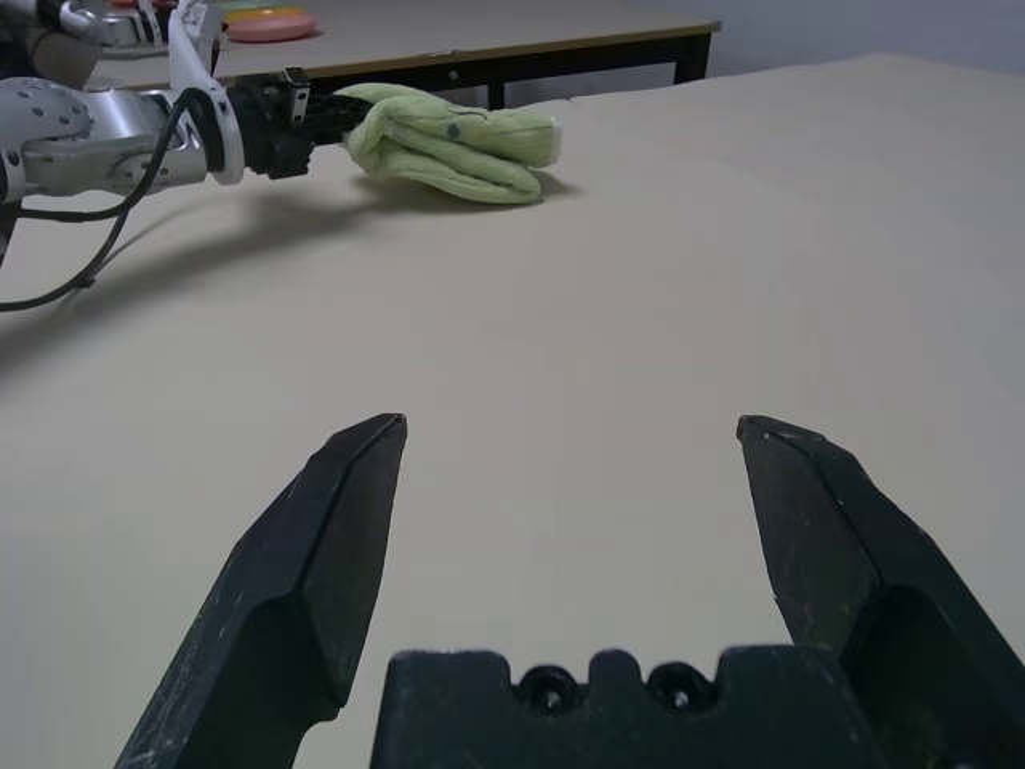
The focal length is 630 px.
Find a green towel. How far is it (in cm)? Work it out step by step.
Position in the image: (471, 152)
Edge pixels: (357, 128), (549, 164)
Size in the image = sqrt((549 - 357)**2 + (164 - 128)**2) = 195 px
True size ~ 16.1 cm
Distance = focal length * true size / size in the image = 630 * 16.1 / 195 = 52.0 cm
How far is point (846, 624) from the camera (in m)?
0.08
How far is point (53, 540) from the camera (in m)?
0.24
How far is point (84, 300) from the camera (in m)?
0.40
